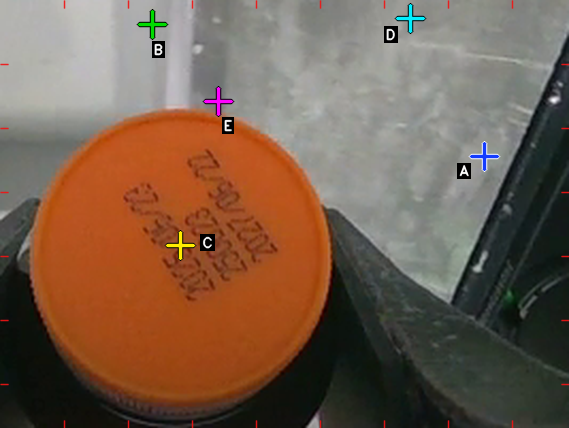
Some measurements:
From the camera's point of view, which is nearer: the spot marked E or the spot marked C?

spot marked C

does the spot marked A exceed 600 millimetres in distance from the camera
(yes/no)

No

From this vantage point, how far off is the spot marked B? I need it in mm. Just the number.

238

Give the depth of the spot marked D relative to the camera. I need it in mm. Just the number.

254

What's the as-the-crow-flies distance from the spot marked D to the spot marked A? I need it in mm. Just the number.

66

